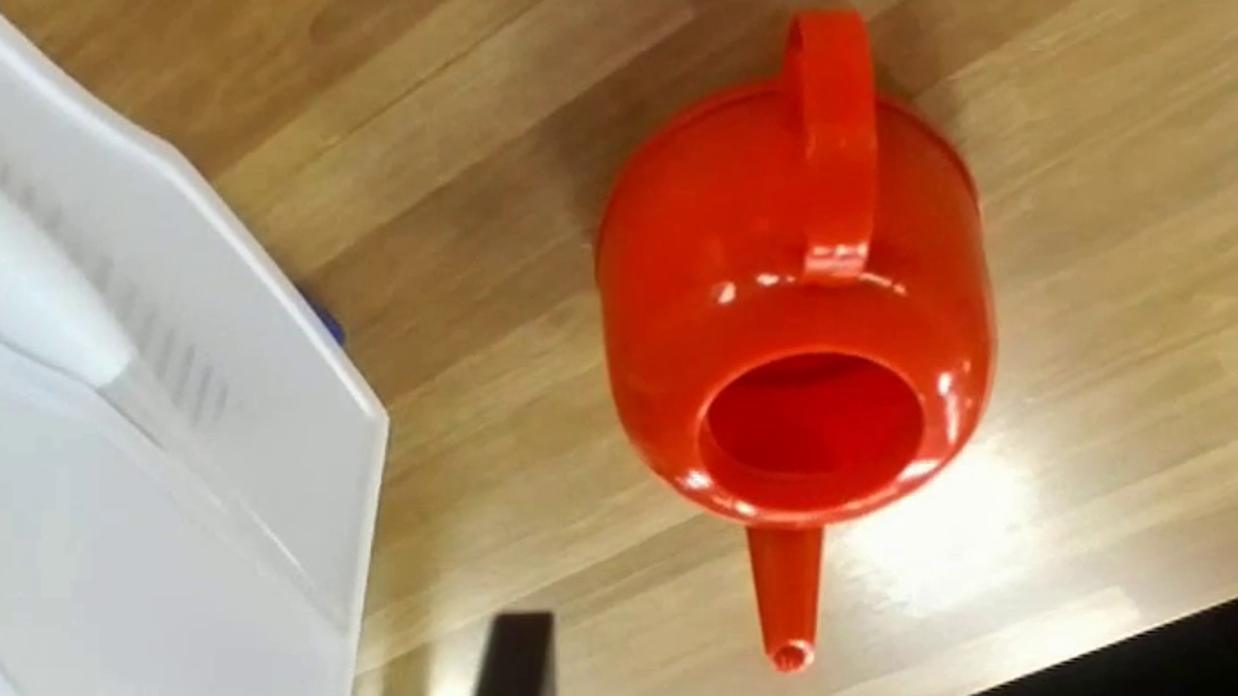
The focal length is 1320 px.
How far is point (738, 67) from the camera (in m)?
0.368
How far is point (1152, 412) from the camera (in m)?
0.474
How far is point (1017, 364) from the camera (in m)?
0.455
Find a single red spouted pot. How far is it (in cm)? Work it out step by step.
Position in the image: (765, 319)
Endpoints: (634, 446), (981, 227)
Size in pixels = √((981 − 634)² + (446 − 227)²) = 410 px
Actual size ≈ 10.9 cm
Depth = focal length × actual size ÷ size in pixels = 1320 × 10.9 ÷ 410 = 35.1 cm
